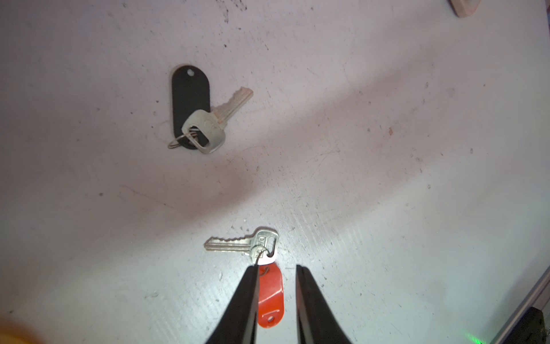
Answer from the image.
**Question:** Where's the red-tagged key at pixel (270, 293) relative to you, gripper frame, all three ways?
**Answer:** Left: 0.4 cm, down: 5.9 cm, forward: 3.0 cm.

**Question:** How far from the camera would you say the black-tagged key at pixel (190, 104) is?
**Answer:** 12.4 cm.

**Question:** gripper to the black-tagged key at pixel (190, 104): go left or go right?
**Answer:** Left.

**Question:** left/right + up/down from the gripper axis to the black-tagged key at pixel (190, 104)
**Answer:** Left: 5.5 cm, up: 6.7 cm.

